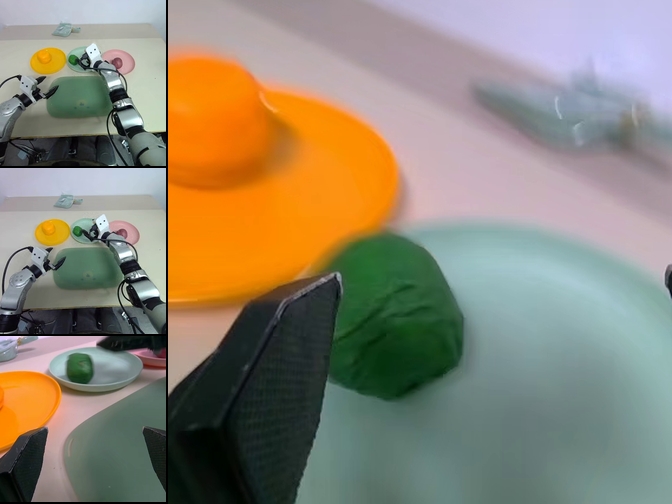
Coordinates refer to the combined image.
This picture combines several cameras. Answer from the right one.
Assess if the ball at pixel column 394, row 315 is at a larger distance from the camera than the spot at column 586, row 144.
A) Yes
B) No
B

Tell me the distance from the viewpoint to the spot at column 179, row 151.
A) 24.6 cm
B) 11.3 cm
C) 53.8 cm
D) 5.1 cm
A

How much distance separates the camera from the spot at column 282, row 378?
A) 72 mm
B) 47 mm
A

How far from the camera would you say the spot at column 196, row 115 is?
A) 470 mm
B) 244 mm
B

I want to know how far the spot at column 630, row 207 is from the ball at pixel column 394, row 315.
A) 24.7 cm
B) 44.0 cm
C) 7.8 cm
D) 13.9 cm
A

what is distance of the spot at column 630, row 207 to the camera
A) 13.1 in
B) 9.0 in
A

